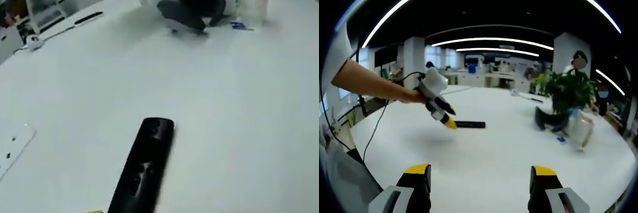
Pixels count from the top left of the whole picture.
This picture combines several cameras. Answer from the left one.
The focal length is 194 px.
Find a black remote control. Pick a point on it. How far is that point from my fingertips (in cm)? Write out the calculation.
Where the fingertips would meet: at (161, 192), depth ≈ 12.4 cm
Black remote control: at (139, 184), depth ≈ 17.3 cm
Forward = object depth - fingertip depth = 17.3 - 12.4 = 4.9 cm
Right of the fingertips ≈ -2.2 cm
Down from the fingertips ≈ 1.1 cm
Straight-line distance = √(forward² + right² + down²) = √(4.9² + (-2.2)² + 1.1²) = 5.5 cm
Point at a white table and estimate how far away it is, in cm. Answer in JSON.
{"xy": [292, 139], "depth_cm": 19.1}
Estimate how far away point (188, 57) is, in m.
0.33
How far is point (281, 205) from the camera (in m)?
0.15
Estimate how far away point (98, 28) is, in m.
0.52
